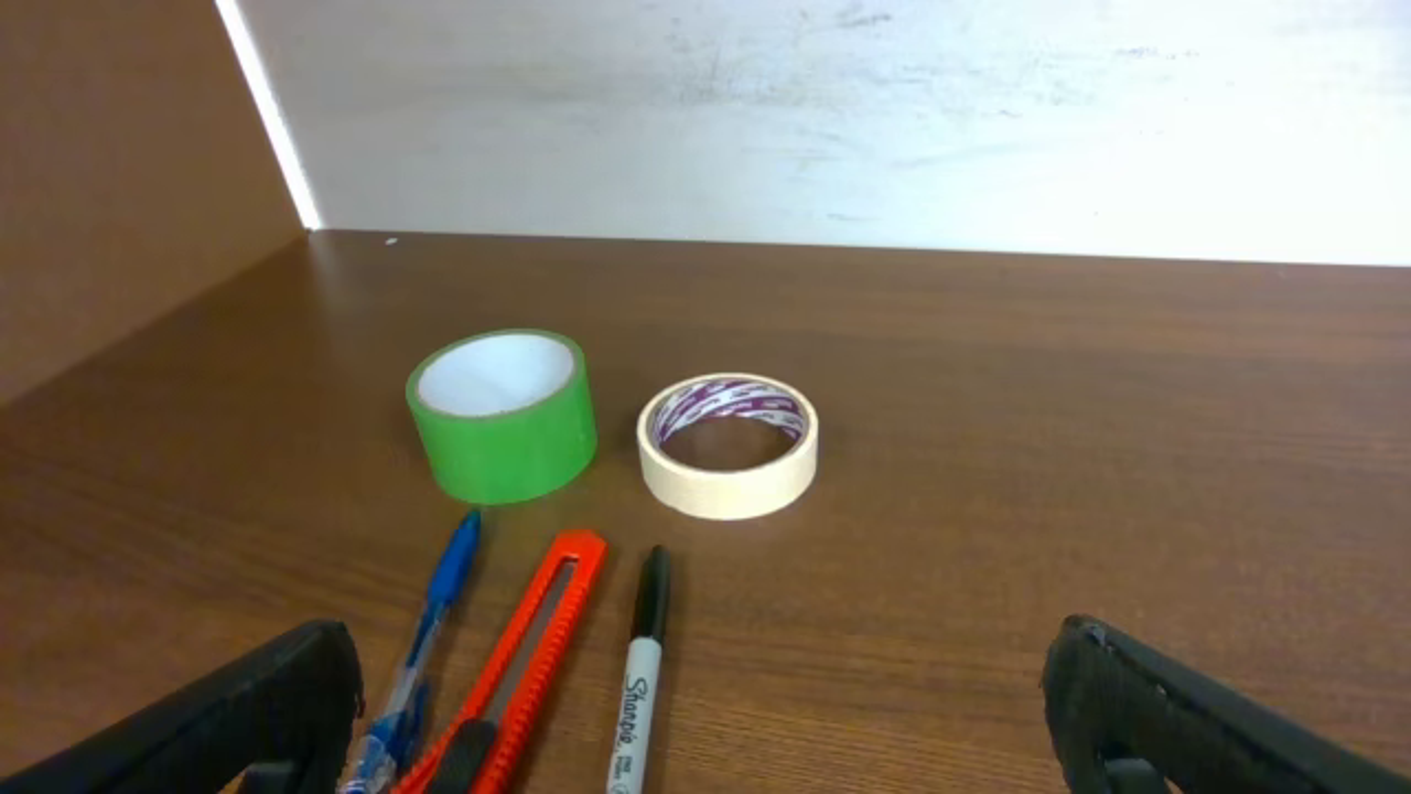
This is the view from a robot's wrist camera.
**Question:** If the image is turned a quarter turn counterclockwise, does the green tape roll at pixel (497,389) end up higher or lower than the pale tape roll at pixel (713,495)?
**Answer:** lower

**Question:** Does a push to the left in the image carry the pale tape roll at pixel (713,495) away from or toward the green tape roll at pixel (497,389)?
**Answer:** toward

